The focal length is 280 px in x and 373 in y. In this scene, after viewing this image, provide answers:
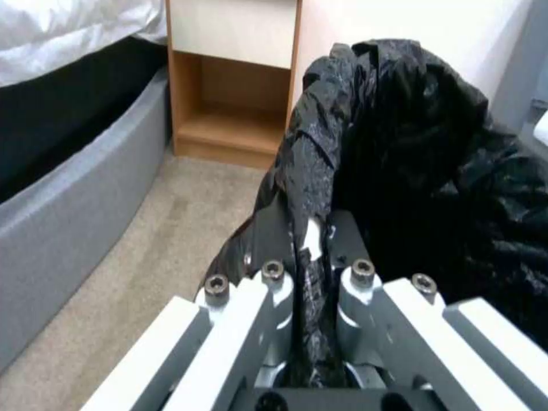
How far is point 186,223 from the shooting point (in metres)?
0.763

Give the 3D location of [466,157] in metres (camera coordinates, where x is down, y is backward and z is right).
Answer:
(-0.026, -0.197, 0.136)

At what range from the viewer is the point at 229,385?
0.062m

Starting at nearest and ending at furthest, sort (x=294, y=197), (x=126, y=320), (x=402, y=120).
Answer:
(x=294, y=197)
(x=402, y=120)
(x=126, y=320)

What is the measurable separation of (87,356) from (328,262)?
1.833 feet

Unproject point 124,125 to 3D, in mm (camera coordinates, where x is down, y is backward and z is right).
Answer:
(-151, -703, -376)

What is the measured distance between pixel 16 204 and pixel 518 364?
621 millimetres

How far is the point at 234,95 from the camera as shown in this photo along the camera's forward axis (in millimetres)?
1209

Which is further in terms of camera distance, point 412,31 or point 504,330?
point 412,31

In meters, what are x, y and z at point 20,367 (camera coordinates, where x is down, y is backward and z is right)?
(0.204, -0.468, -0.425)

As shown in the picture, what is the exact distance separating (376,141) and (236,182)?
77.2cm

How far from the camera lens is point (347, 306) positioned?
88 mm

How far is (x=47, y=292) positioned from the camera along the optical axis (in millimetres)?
509

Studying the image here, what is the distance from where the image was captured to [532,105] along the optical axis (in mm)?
916

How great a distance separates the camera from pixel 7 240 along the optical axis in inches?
16.97

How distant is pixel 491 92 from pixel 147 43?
1.311m

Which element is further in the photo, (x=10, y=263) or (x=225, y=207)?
(x=225, y=207)

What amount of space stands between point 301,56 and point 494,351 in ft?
3.878

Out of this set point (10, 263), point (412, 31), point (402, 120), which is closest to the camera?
point (402, 120)

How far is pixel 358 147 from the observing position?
17.5 centimetres

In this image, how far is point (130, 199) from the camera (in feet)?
2.377

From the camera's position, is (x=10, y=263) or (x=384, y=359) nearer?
(x=384, y=359)

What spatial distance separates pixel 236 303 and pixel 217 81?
121.2 cm
